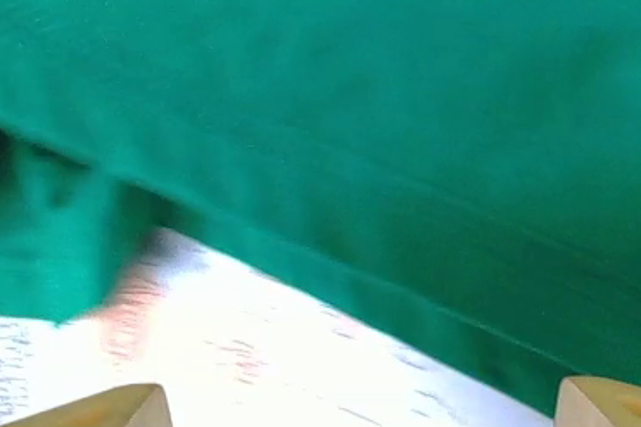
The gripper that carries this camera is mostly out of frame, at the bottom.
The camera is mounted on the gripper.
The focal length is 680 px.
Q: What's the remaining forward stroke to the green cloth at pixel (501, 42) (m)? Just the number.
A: 0.110
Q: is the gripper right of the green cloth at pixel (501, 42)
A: Nope
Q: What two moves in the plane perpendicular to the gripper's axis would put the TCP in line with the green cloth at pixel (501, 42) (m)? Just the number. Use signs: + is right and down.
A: (0.040, -0.022)
